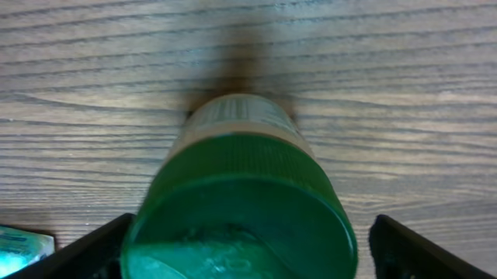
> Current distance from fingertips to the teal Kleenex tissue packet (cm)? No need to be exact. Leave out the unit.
15
